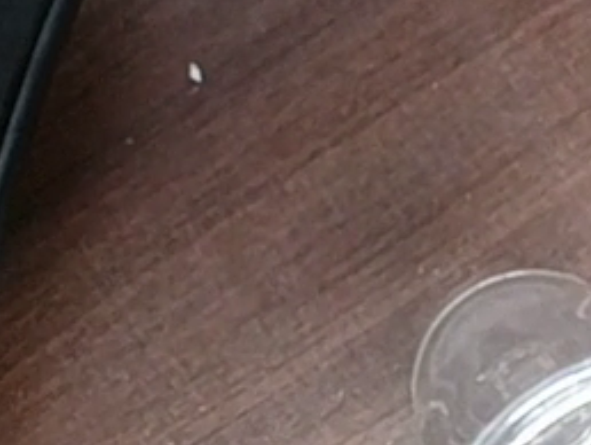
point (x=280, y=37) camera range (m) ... 0.217
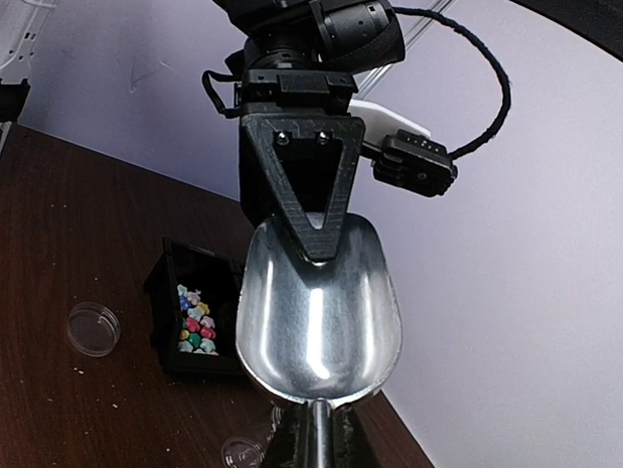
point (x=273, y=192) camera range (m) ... 0.157
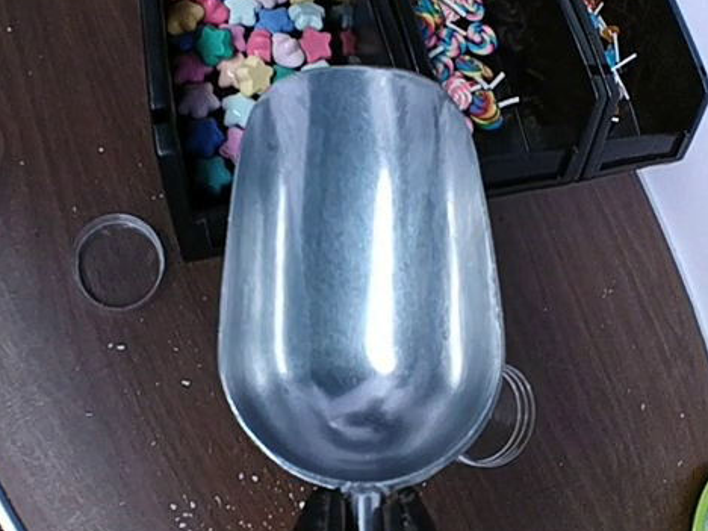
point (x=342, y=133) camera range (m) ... 0.128
